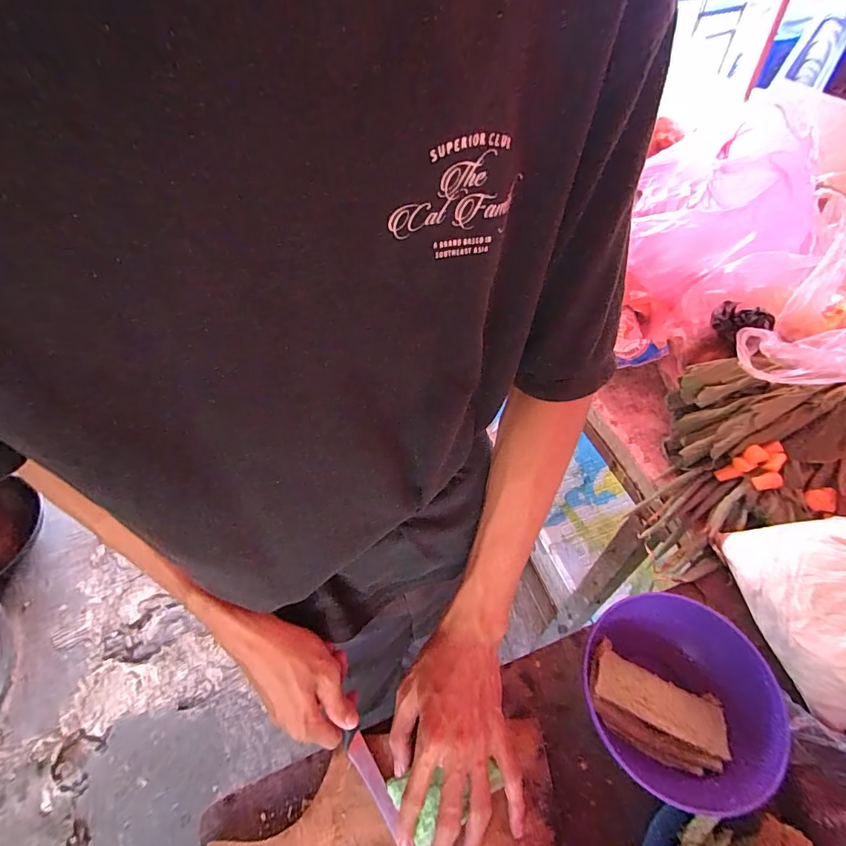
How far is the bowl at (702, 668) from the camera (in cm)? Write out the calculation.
Endpoints: (686, 597), (686, 812)
Physical span ≈ 19.3 cm
Span in the image = 812 - 597 = 215 px
Focal length ≈ 440 px
Distance = focal length × physical span / span in the image = 440 × 19.3 / 215 = 39.5 cm
